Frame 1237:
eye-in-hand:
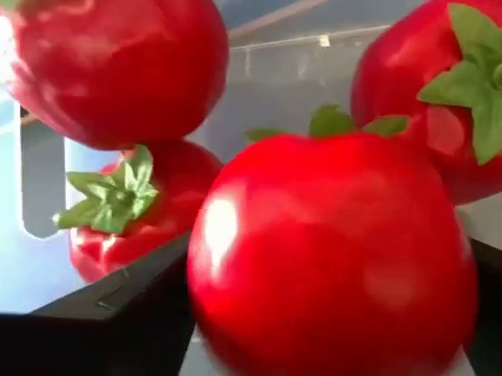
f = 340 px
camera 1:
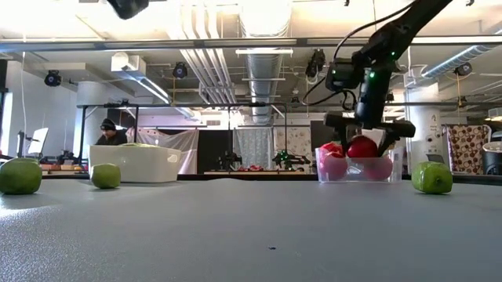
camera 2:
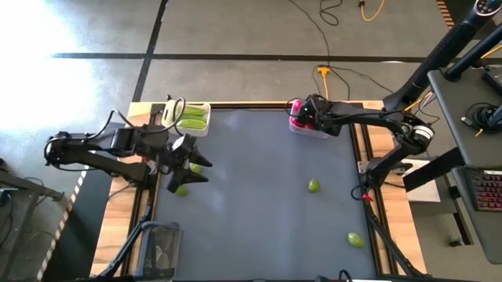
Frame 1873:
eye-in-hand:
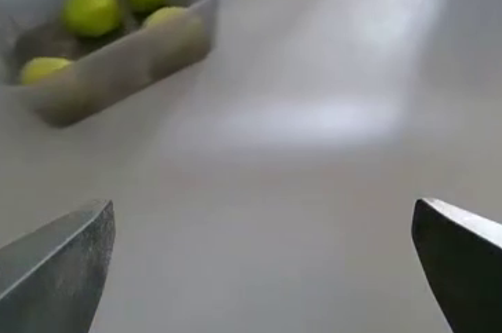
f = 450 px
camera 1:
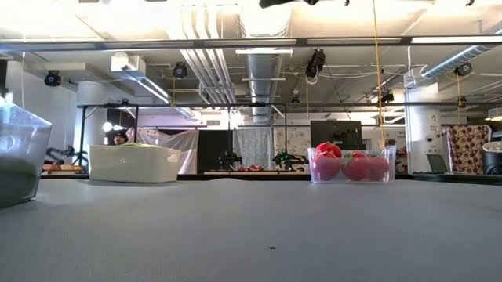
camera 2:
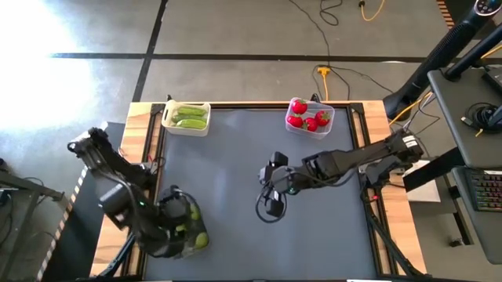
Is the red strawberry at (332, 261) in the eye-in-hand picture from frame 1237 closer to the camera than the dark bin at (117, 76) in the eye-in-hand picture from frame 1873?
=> yes
